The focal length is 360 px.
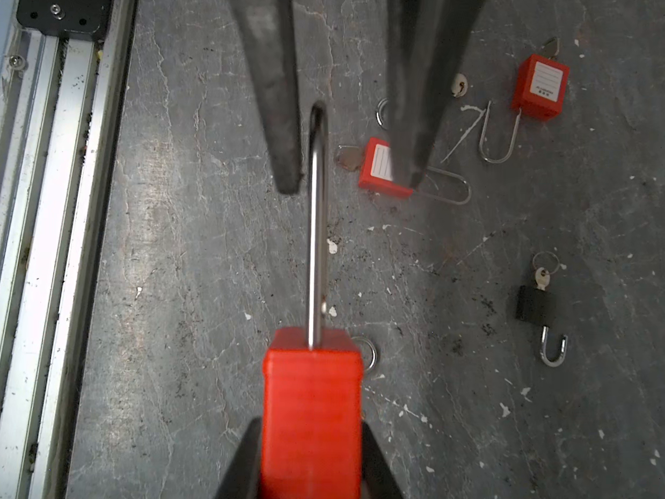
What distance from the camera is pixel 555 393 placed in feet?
1.110

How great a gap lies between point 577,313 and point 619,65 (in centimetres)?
24.3

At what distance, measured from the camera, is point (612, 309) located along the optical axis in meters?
0.355

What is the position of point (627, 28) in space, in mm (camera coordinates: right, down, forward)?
(305, -216, 389)

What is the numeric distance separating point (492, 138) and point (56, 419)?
1.429 feet

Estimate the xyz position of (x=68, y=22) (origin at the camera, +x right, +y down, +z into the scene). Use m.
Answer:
(-0.228, -0.183, 0.289)

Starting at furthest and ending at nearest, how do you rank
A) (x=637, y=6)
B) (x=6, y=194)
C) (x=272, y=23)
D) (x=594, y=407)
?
(x=637, y=6)
(x=594, y=407)
(x=6, y=194)
(x=272, y=23)

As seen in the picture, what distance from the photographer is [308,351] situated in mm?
77

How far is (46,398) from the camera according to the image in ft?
0.898

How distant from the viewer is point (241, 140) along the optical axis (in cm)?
31.3

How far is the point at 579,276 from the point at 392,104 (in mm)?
339

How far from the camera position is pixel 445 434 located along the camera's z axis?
319 millimetres

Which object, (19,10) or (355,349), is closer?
(355,349)

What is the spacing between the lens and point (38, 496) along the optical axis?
0.872 feet

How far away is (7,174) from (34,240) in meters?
0.056

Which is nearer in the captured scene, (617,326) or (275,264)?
(275,264)

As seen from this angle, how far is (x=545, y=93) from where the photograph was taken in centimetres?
34.2
